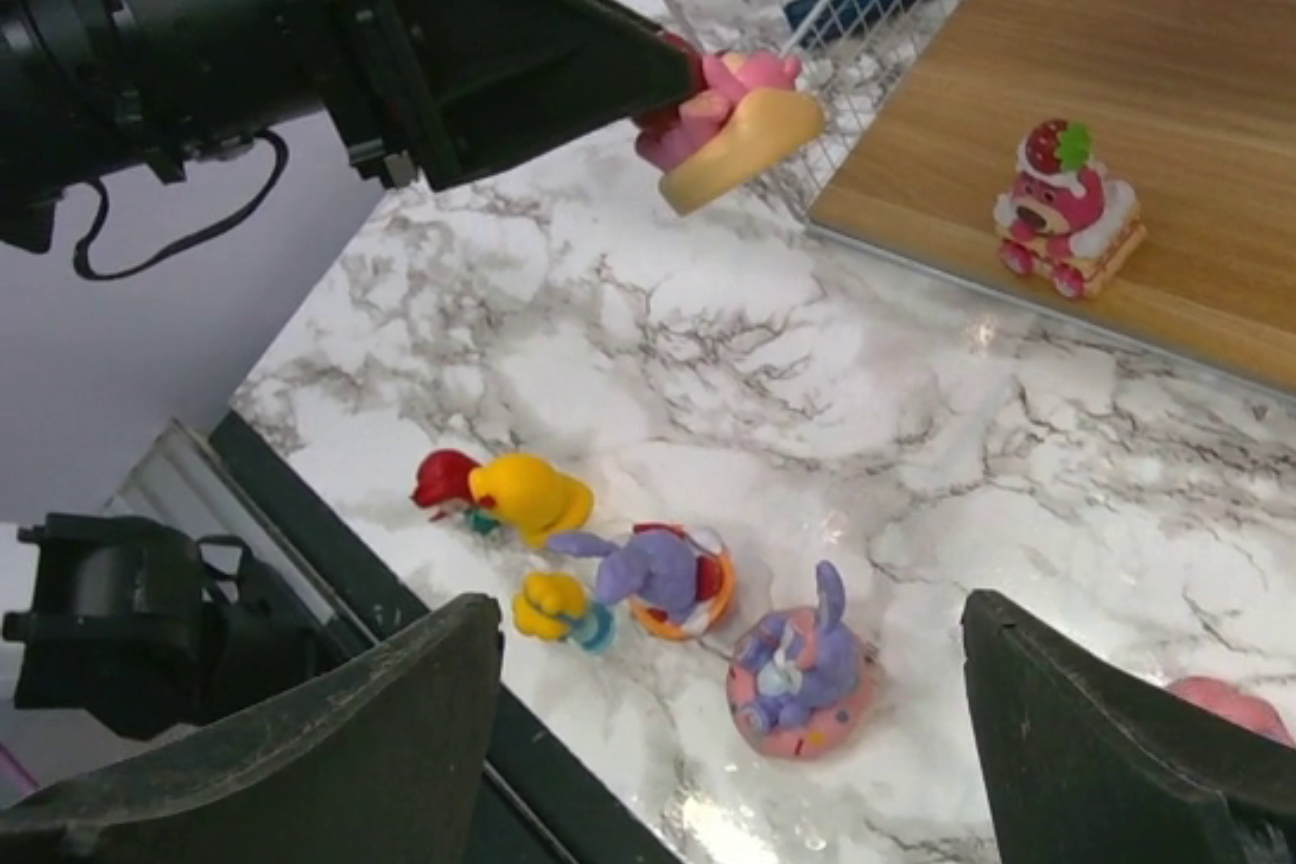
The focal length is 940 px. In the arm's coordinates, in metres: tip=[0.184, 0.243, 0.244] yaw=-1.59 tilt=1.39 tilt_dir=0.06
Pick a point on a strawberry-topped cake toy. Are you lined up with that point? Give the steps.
Strawberry-topped cake toy: at (1069, 219)
Where the gripper would land if lowered vertically: (1024, 824)
Offset right in the image ≈ 0.060 m
Offset up in the image ≈ 0.211 m
Image right, in the arm's axes = (cos(yaw), sin(yaw)) = (cos(-1.59), sin(-1.59)) = (-0.019, -1.000)
Image up, in the arm's axes = (-sin(yaw), cos(yaw)) = (1.000, -0.019)
Move = offset right * image right + offset up * image up = 0.060 * (-0.019, -1.000) + 0.211 * (1.000, -0.019) = (0.210, -0.064) m
New position = tip + move = (0.184, 0.243) + (0.210, -0.064) = (0.394, 0.179) m
Length of the move = sqrt(0.210^2 + (-0.064)^2) = 0.220 m
Lined up (within 0.02 m)? 0.220 >= 0.02, so no
